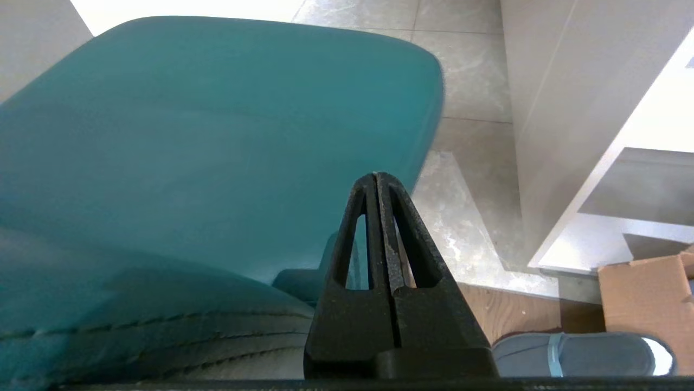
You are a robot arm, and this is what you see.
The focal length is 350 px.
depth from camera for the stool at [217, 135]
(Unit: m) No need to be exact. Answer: Depth: 0.27 meters.
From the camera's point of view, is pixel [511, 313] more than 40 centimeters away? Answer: Yes
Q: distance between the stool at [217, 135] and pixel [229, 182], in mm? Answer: I get 48 millimeters.
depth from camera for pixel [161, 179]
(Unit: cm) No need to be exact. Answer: 25 centimeters or so.
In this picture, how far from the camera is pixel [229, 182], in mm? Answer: The depth is 243 millimeters.
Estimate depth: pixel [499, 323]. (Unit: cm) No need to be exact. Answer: Pixel [499, 323] sits about 75 centimeters away.
